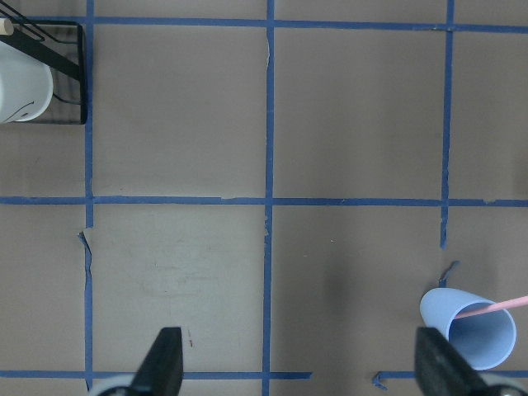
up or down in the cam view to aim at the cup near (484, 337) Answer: down
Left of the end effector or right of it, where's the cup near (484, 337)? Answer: right
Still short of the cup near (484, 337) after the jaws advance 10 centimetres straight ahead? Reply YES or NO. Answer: YES
